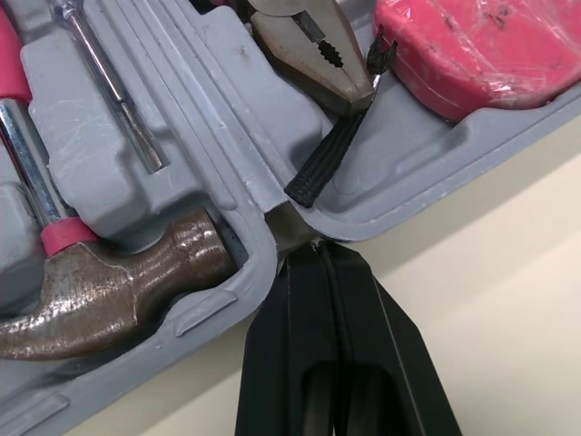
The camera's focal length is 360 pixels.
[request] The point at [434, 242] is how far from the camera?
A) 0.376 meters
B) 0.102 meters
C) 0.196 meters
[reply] B)
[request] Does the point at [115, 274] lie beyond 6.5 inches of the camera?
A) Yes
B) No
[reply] B)
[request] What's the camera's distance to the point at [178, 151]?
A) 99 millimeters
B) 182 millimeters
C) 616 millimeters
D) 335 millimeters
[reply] A)
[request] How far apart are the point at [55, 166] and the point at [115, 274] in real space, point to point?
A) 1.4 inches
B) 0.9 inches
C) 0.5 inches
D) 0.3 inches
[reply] A)
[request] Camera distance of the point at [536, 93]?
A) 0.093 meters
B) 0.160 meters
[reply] A)
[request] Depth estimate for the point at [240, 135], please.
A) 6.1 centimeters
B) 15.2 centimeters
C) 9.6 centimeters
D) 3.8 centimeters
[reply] C)
